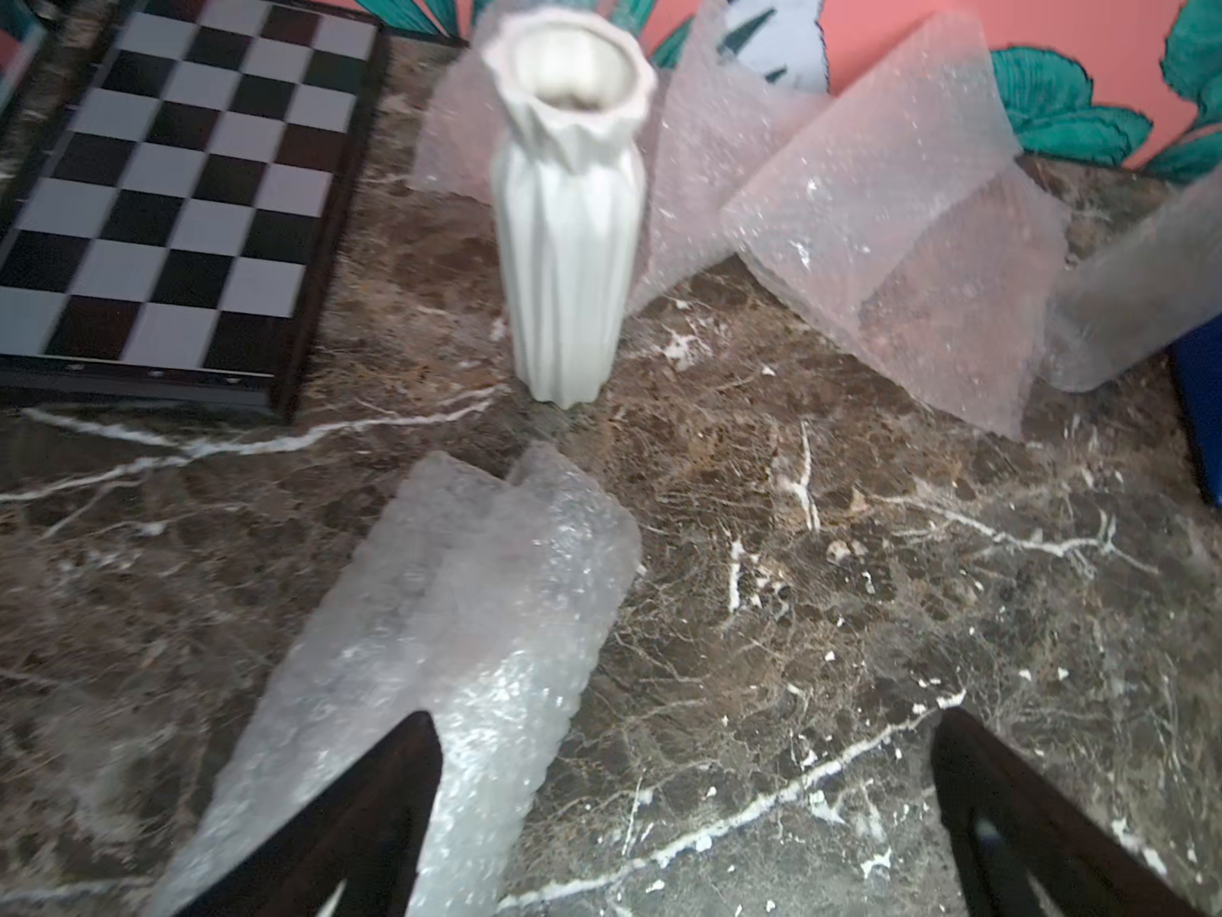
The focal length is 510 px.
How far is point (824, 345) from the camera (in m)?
0.380
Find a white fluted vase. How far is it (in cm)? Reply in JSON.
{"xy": [571, 71], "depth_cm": 17.8}
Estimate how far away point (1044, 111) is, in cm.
51.5
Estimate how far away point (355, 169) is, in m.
0.324
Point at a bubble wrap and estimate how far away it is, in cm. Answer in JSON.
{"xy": [464, 616], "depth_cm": 19.1}
